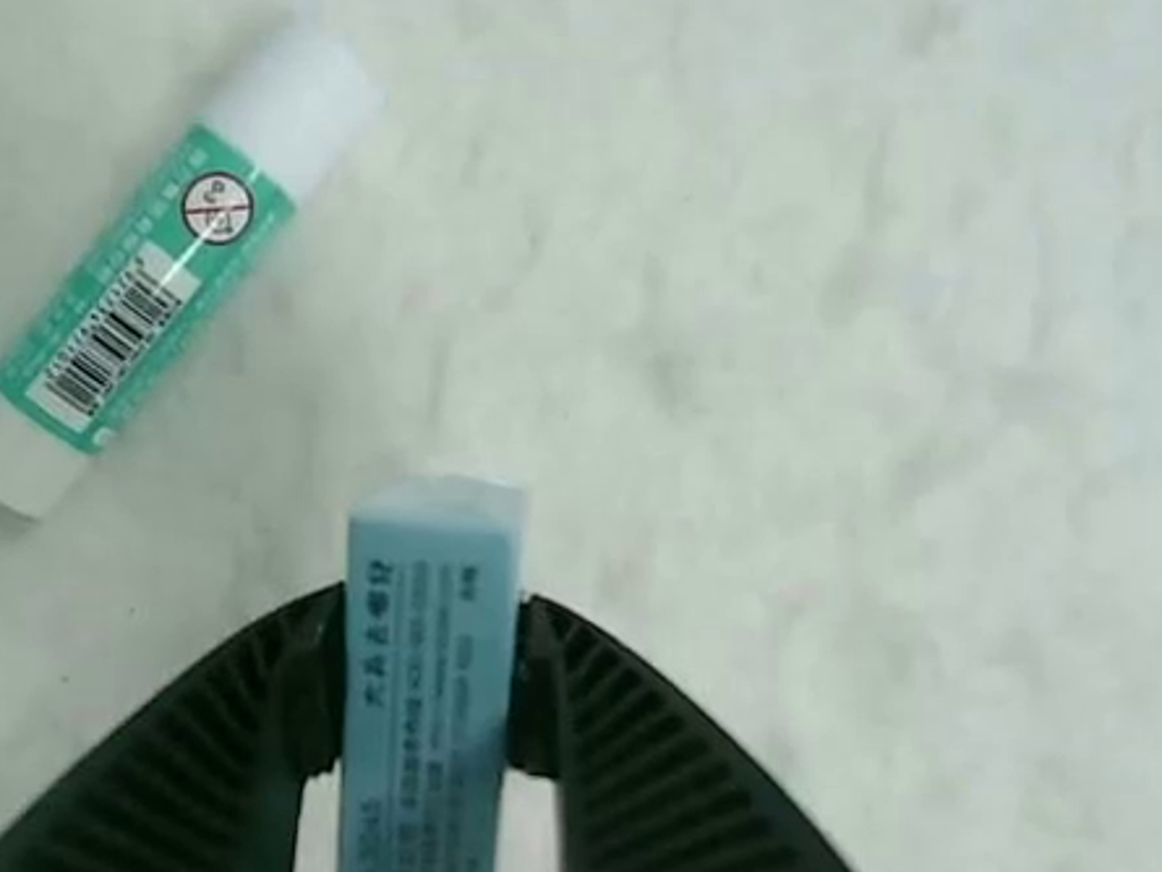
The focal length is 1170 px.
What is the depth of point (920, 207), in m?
0.182
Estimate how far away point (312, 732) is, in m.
0.121
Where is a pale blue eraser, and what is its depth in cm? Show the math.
Location: (424, 742)
Opposite edges: (343, 776), (499, 784)
Apparent size = sqrt((499 - 343)^2 + (784 - 776)^2) = 156 px
Physical size: about 1.7 cm
Depth = focal length * physical size / apparent size = 1170 * 1.7 / 156 = 12.8 cm
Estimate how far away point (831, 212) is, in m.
0.182
